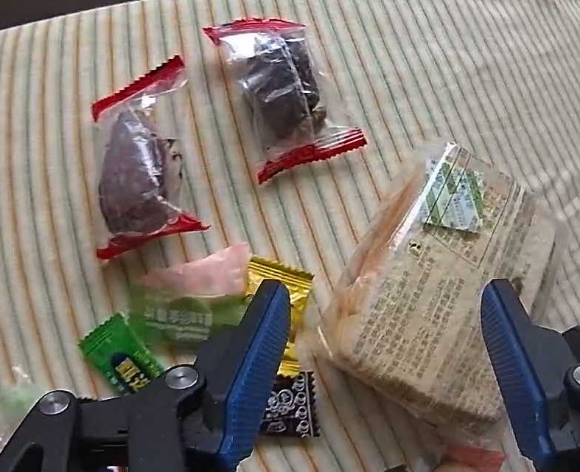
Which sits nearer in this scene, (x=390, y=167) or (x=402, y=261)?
(x=402, y=261)

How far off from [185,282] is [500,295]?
0.124m

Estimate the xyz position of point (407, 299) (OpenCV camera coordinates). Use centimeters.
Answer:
(4.4, 2.4, 16.7)

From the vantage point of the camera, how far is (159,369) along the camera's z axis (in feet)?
0.566

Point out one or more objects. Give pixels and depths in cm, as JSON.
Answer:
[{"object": "bread pack", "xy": [440, 272], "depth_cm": 17.3}]

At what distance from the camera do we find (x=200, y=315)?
181mm

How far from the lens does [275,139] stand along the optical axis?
7.79 inches

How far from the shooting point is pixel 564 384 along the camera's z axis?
70 mm

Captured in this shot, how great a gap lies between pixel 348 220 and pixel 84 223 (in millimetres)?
121

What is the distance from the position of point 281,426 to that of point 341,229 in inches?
3.62

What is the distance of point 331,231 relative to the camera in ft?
0.678

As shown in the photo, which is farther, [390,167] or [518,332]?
[390,167]

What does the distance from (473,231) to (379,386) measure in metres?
0.076

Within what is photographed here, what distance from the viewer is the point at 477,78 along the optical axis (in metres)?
0.246

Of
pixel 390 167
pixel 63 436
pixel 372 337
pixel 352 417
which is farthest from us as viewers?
pixel 390 167

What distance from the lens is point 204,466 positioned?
0.238 ft

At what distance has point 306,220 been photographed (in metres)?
0.206

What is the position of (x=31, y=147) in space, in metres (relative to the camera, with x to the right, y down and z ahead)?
(-0.126, -0.036, 0.189)
